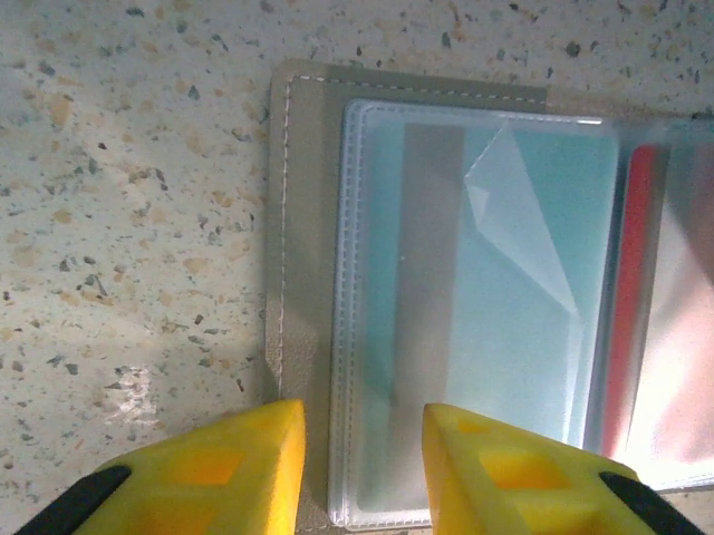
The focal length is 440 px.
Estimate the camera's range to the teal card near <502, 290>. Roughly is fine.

It's about 10 cm away.

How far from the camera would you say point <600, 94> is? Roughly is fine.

Roughly 10 cm from the viewpoint.

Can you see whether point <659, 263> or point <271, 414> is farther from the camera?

point <659, 263>

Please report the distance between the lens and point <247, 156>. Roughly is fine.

About 9 cm.

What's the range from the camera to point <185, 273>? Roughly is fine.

It's about 9 cm away.

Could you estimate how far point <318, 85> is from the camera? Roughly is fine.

Approximately 9 cm.

